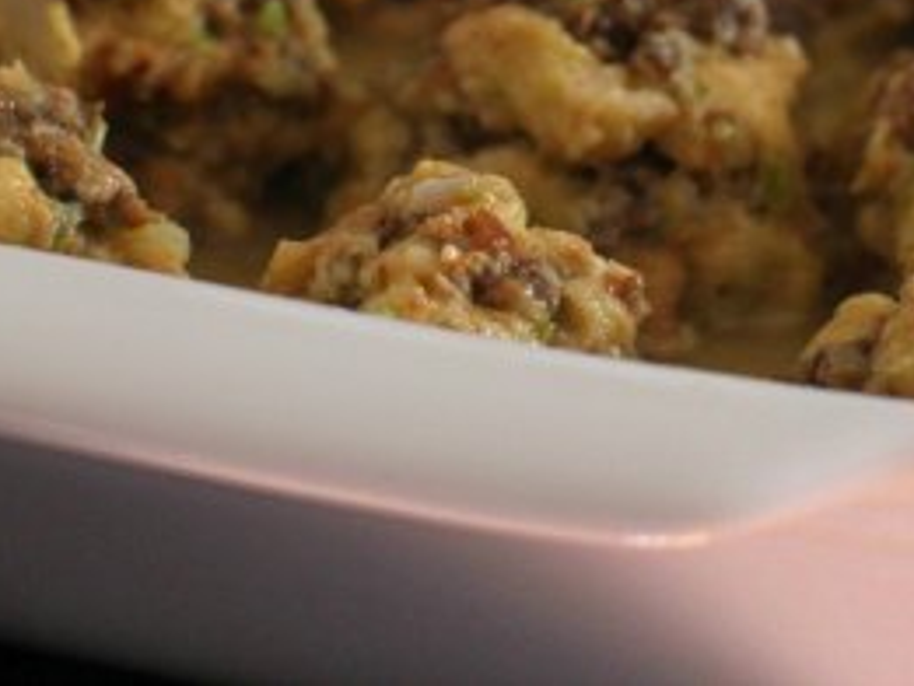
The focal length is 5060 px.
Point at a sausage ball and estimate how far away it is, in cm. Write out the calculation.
Position in the image: (628, 124)
Edge pixels: (457, 12), (821, 267)
Size in the image = √((821 − 457)² + (267 − 12)²) = 444 px
True size ≈ 5.3 cm
Distance = focal length × true size ÷ size in the image = 5060 × 5.3 ÷ 444 = 60.4 cm
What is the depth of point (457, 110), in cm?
60.5
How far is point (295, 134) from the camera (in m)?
0.62
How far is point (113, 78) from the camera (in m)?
0.61
